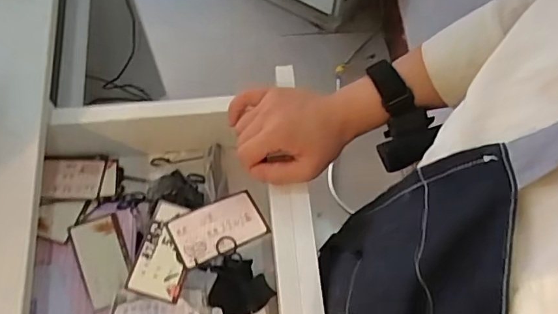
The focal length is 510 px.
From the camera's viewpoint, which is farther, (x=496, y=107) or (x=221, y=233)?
(x=221, y=233)

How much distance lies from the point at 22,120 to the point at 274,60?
126.7cm

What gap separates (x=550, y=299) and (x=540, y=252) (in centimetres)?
2.0

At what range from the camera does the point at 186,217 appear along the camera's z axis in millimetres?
481

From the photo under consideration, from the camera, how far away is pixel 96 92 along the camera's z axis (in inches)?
49.47

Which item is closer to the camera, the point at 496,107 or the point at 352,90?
the point at 496,107

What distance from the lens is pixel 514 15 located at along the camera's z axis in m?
0.415

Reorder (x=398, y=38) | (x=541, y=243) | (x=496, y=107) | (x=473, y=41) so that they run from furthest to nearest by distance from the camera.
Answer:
(x=398, y=38), (x=473, y=41), (x=496, y=107), (x=541, y=243)

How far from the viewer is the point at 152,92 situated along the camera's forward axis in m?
1.324

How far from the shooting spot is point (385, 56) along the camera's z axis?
151.3 centimetres

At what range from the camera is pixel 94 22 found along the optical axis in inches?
42.44

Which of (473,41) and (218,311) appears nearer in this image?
(473,41)

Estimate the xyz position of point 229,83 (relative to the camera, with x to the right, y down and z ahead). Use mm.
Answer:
(-173, -257, 1780)

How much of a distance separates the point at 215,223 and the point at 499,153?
30.3cm

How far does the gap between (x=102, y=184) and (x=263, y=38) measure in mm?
1172

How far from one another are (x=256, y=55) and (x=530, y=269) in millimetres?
1541

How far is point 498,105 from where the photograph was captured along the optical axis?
254 millimetres

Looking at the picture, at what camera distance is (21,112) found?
0.482 m

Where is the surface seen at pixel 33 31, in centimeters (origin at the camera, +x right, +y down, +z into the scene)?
(-24.9, -12.7, 51.4)

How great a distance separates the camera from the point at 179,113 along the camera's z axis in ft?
1.660

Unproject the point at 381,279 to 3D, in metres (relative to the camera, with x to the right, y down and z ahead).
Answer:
(0.061, 0.073, 0.303)

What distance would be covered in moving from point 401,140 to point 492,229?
0.776 feet

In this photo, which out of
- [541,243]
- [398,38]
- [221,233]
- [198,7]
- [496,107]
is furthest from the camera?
[198,7]
